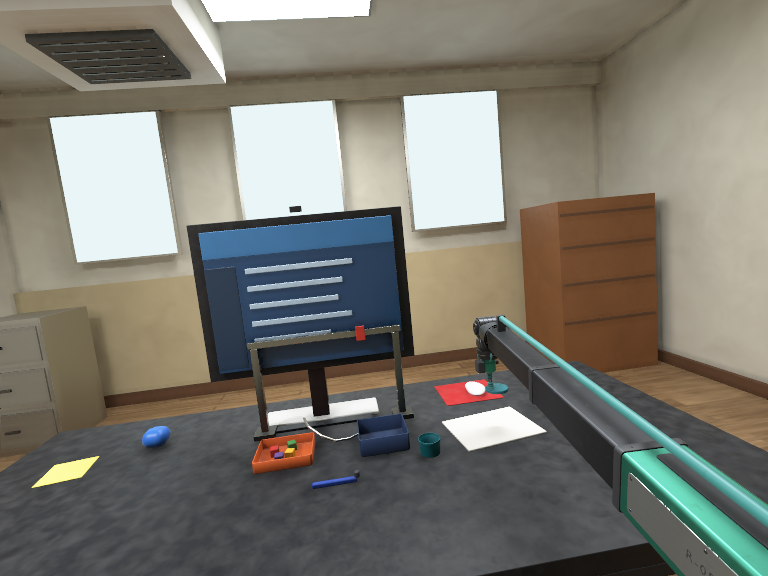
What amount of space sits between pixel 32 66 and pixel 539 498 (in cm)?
443.2

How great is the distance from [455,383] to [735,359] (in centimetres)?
276.7

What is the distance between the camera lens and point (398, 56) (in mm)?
3551

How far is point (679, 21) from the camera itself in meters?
3.17

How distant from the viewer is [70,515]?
102.2 cm

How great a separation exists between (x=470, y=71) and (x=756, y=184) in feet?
8.41

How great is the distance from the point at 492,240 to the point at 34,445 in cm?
443.6

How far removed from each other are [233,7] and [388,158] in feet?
6.13

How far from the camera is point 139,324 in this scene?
3.87 meters

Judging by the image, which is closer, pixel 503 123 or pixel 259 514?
pixel 259 514

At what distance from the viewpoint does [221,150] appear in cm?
385.8

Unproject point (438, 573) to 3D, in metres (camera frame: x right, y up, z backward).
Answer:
(0.102, -0.534, -0.736)

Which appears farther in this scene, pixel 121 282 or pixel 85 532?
pixel 121 282

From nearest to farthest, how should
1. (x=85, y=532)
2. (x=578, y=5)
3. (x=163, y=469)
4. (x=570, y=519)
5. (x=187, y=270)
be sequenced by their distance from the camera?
(x=570, y=519) → (x=85, y=532) → (x=163, y=469) → (x=578, y=5) → (x=187, y=270)

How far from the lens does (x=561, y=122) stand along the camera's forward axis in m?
4.22

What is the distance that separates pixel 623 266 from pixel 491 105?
2.01m

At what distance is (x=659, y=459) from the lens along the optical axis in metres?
0.51

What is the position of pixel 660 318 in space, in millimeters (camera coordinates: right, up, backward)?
(2601, -287, -3698)

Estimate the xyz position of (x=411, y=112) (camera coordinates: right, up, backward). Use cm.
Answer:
(27.2, 173.3, -388.3)

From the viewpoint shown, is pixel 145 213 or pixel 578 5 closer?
pixel 578 5

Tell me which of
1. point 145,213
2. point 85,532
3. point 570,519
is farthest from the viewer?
point 145,213

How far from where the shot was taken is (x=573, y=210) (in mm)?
3345

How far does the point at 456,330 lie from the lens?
13.941ft
